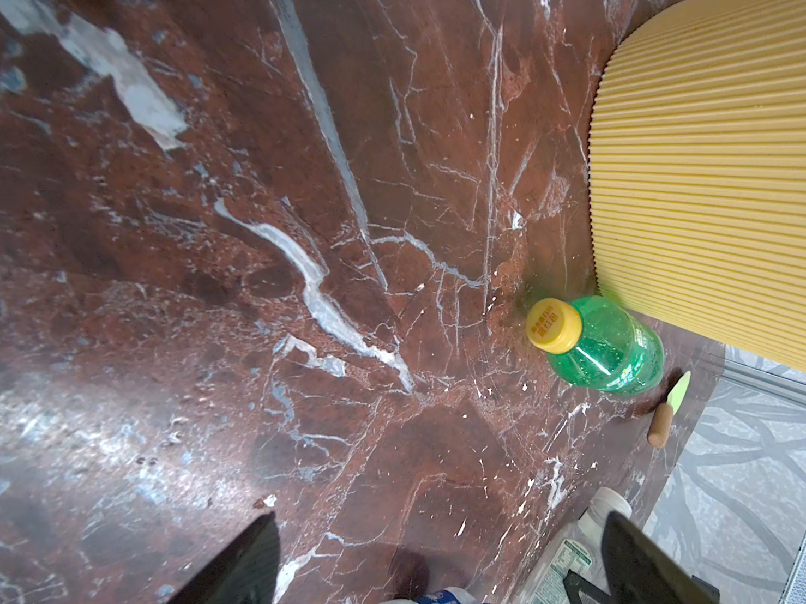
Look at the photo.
1. Which side edge of the frame is the yellow cap at [555, 324] closest to: right or left? Answer in JSON.
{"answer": "right"}
2. The green bottle at [602, 349] should sit in the middle of the final image. Trimming is not allowed, only adding canvas: which side, right or left? Answer in JSON.
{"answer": "right"}
3. Which half of the frame is the better place to drop a tool that must not touch the yellow cap at [555, 324], left or right? Answer in JSON.
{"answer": "left"}
